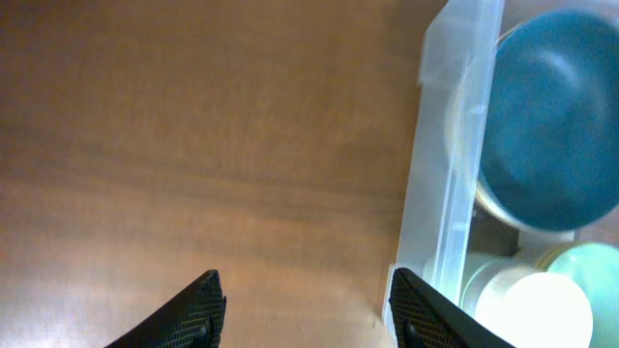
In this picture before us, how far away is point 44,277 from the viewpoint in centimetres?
29.9

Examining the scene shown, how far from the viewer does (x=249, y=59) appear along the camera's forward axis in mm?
326

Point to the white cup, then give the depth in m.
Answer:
(537, 309), 0.219 m

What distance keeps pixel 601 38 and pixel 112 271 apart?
0.520 metres

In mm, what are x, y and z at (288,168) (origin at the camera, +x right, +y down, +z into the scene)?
(-23, -7, 330)

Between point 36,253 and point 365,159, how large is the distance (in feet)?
1.108

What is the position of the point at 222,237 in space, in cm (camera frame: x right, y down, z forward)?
(-9.0, 6.4, 32.1)

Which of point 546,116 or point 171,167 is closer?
point 171,167

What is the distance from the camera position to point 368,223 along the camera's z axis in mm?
341

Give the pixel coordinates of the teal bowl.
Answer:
(551, 116)

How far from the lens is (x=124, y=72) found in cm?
31.0

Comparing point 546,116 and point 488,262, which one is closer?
point 488,262

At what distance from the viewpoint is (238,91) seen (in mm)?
324

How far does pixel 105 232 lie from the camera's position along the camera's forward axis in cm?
30.6

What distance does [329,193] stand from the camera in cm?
33.6

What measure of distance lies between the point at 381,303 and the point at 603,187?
25.5 centimetres

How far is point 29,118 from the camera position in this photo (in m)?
0.298

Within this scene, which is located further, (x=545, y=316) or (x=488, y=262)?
(x=488, y=262)

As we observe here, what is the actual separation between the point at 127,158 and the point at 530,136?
1.397 feet
